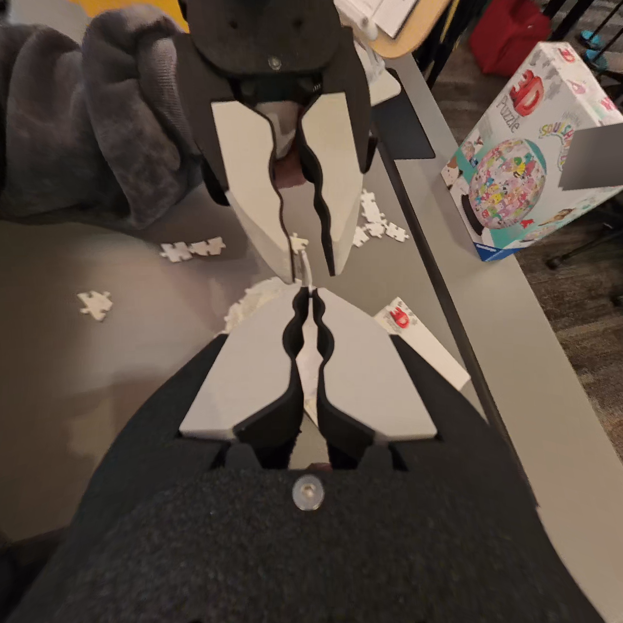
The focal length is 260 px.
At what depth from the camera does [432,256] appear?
1.400 ft

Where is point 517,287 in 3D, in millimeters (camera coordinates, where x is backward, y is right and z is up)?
(-437, 345, 41)

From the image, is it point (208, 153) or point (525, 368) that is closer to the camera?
point (208, 153)

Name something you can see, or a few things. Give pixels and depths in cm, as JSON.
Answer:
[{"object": "grey table", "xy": [135, 354], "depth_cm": 30.4}, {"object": "puzzle box", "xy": [526, 152], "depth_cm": 34.8}]

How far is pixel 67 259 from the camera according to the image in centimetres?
32.4

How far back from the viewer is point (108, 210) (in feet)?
1.075

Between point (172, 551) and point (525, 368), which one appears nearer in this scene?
point (172, 551)

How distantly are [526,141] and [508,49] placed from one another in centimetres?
230.8

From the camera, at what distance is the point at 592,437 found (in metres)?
0.369

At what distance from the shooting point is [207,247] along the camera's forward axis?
362 millimetres

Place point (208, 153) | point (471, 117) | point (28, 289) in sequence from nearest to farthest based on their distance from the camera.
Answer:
point (208, 153), point (28, 289), point (471, 117)

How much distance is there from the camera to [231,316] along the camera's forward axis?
0.924ft

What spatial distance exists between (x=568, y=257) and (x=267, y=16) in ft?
5.936

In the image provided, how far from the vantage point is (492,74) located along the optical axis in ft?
6.250

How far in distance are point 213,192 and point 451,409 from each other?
17.6cm

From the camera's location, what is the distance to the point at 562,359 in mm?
403

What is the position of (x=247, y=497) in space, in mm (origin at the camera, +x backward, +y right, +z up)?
(-48, -12, -34)

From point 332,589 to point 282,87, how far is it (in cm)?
18.6
